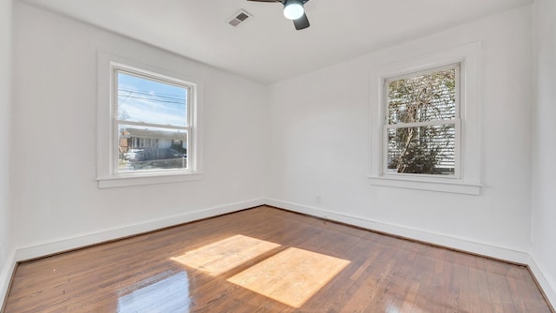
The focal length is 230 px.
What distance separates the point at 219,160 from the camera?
159 inches

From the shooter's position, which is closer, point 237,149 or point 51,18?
point 51,18

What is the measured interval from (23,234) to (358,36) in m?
4.20

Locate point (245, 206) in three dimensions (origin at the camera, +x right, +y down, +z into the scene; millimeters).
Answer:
(-627, 969, 4430)

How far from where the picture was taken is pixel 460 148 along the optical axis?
2.67m

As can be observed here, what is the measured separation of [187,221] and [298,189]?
1.94m

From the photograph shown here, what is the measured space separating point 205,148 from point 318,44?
2.35 metres

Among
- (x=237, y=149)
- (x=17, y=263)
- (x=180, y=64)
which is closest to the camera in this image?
(x=17, y=263)

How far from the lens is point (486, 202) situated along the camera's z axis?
248 cm

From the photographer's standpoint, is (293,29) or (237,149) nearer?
(293,29)

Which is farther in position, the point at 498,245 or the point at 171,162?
the point at 171,162

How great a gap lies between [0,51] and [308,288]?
2.93 m

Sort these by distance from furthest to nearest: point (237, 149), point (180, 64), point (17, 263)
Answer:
point (237, 149), point (180, 64), point (17, 263)

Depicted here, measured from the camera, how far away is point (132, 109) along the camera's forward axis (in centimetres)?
308

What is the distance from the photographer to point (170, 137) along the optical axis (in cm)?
349

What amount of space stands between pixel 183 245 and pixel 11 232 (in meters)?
1.54

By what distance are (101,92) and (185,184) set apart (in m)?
1.60

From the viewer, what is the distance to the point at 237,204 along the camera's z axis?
4289mm

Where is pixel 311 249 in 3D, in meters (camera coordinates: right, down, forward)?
(0.38, 1.06, 2.62)

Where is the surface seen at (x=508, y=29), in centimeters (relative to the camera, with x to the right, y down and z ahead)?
(235, -129, 236)

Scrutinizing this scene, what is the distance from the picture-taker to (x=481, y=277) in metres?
2.05

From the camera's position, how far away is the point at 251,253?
8.22 ft

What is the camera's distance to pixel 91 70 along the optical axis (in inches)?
105
